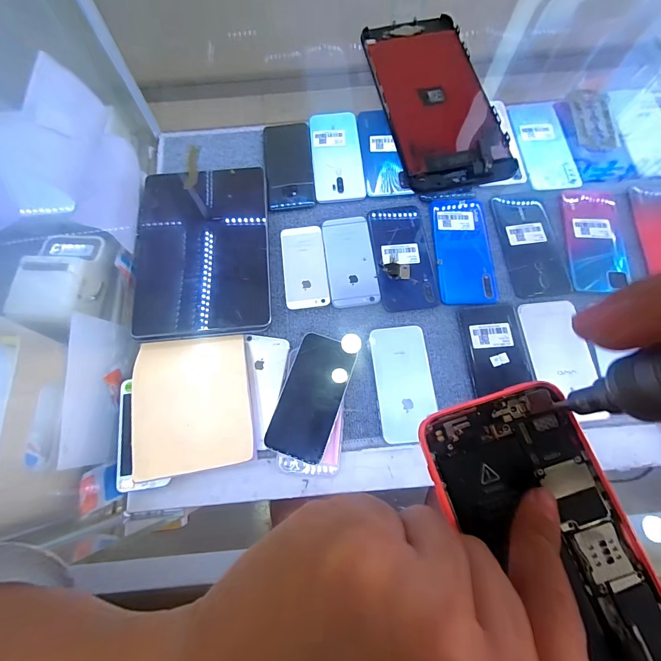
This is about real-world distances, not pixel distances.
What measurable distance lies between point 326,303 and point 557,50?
1.599 meters

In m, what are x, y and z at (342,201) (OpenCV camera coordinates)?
(0.019, -0.193, 0.498)

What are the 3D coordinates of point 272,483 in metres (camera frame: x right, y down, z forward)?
(-0.068, 0.179, 0.390)

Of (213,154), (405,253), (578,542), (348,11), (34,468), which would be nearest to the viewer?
(578,542)

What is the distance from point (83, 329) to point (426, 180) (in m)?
0.386

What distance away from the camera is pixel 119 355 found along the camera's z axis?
40.8 centimetres

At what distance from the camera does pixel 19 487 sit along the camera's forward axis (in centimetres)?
30.1

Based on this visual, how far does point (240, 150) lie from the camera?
522 millimetres

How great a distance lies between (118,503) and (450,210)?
22.48 inches

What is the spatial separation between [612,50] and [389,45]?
1695 millimetres

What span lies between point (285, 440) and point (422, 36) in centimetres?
36.4

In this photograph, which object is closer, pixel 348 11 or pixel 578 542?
pixel 578 542

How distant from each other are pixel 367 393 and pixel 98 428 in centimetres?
31.0

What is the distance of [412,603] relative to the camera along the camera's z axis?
0.206 ft

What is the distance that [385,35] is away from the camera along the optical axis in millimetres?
201

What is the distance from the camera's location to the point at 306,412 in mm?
391

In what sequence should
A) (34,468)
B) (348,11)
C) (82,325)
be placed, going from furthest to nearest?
1. (348,11)
2. (82,325)
3. (34,468)

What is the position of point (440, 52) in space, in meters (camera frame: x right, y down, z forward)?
(0.063, -0.161, 0.193)

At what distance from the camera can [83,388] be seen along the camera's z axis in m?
0.363

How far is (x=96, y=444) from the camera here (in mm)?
370

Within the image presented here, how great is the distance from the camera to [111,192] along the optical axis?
1.428ft

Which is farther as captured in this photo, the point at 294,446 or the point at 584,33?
the point at 584,33

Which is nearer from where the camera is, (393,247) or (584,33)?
(393,247)
